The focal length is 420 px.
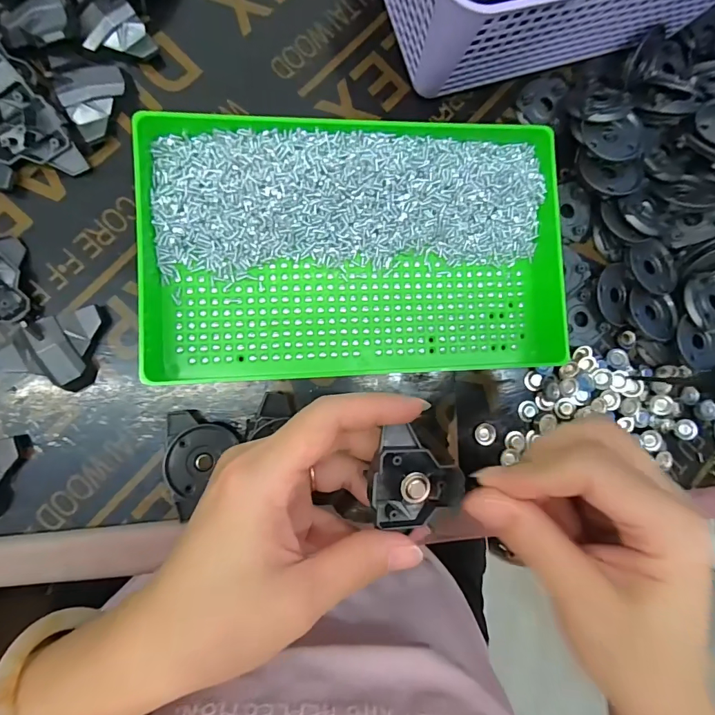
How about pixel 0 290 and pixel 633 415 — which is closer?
pixel 0 290

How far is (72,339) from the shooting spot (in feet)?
0.806

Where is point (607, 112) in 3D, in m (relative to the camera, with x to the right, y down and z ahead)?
(0.165, -0.162, 0.279)

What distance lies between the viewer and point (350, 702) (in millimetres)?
215

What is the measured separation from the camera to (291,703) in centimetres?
21.0

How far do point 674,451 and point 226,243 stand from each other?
1.109 feet

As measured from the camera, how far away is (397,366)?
26.9 cm

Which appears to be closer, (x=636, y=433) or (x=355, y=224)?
(x=355, y=224)

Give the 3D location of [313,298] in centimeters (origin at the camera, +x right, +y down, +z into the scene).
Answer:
(-2.7, -3.7, 26.3)

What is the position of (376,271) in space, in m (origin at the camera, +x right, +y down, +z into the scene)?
(0.012, -0.054, 0.268)

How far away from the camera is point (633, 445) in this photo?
7.07 inches

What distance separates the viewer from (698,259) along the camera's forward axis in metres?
0.291

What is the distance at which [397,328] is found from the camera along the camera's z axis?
0.270 metres

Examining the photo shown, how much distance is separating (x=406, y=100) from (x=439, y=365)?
0.183 m

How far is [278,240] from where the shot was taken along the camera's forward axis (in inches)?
9.98

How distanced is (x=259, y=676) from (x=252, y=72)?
0.360m

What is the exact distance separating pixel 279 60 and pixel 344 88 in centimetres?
4.6

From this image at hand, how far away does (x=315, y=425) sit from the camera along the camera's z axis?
0.172 meters

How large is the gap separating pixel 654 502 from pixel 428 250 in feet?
0.585

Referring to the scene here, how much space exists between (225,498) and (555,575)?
0.134 metres
